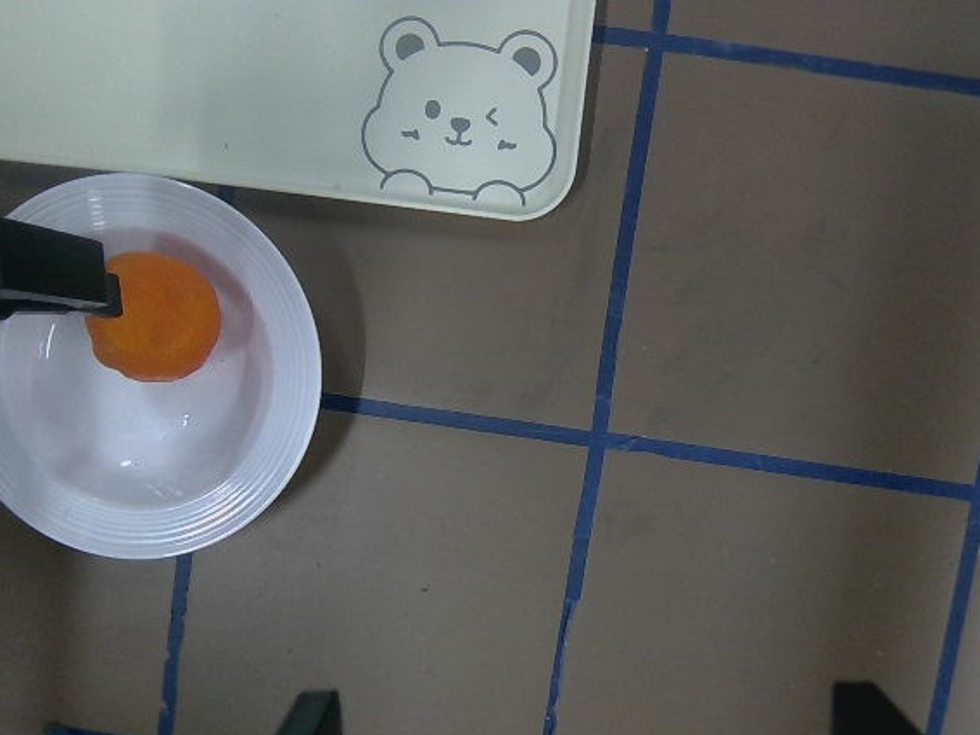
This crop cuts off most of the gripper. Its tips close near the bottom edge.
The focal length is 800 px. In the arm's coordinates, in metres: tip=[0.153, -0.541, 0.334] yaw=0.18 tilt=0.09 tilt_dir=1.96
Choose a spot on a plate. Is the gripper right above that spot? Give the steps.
Plate: at (140, 502)
Spot straight below the gripper: (554, 497)
Gap right in the image ≈ -0.250 m
Gap up in the image ≈ 0.004 m
Image right, in the arm's axes = (cos(yaw), sin(yaw)) = (cos(0.18), sin(0.18)) = (0.984, 0.179)
Image up, in the arm's axes = (-sin(yaw), cos(yaw)) = (-0.179, 0.984)
Move = gap right · image right + gap up · image up = -0.250 · (0.984, 0.179) + 0.004 · (-0.179, 0.984) = (-0.247, -0.041) m
Target = tip + move = (0.153, -0.541) + (-0.247, -0.041) = (-0.094, -0.582) m
Length of the move = √((-0.247)² + (-0.041)²) = 0.250 m
Lined up (within 0.02 m)? 0.250 ≥ 0.02, so no
